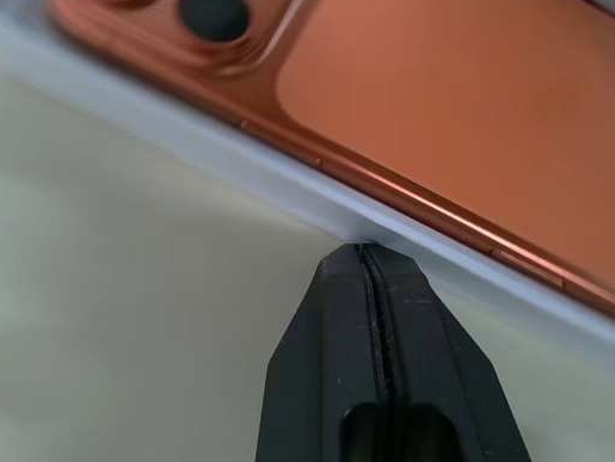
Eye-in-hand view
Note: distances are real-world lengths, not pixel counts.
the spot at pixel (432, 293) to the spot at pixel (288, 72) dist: 4.8cm
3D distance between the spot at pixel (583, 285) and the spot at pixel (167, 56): 8.7cm
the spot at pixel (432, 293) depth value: 7.2cm
